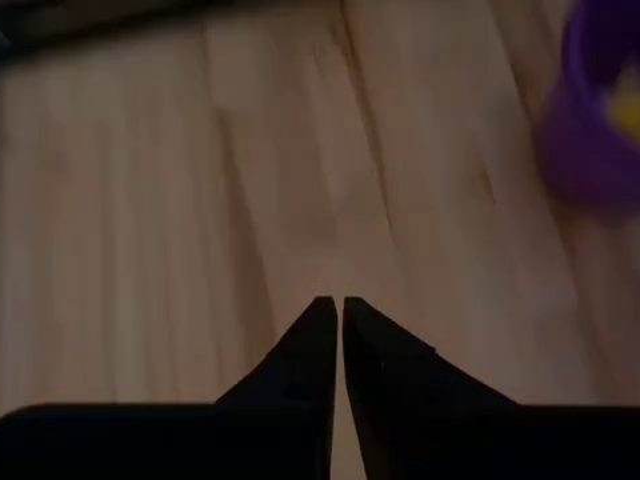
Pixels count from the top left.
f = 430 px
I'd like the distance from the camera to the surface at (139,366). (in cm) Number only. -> 35.9
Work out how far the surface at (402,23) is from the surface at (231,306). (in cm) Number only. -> 30.6
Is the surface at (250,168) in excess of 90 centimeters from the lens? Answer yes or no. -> no
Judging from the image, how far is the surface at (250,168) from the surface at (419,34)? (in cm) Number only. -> 20.2
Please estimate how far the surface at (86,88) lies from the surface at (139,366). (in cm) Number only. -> 28.4
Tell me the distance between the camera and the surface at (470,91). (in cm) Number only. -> 38.8
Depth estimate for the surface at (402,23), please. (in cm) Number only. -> 41.1
